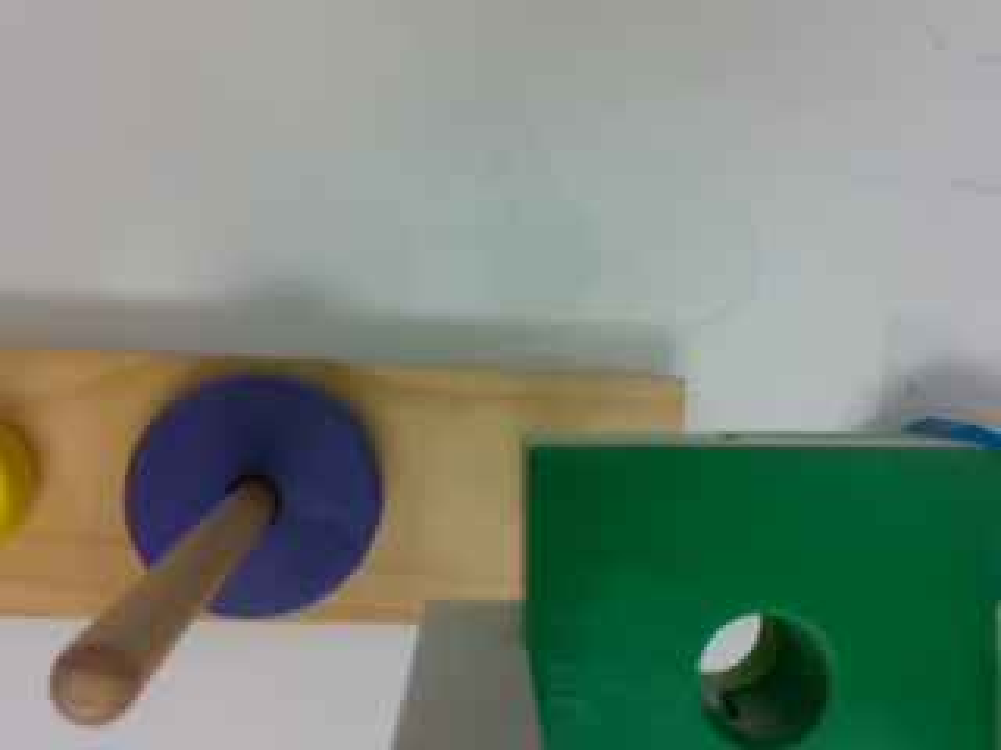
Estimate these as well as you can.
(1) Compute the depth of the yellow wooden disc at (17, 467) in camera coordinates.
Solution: Depth: 295 mm.
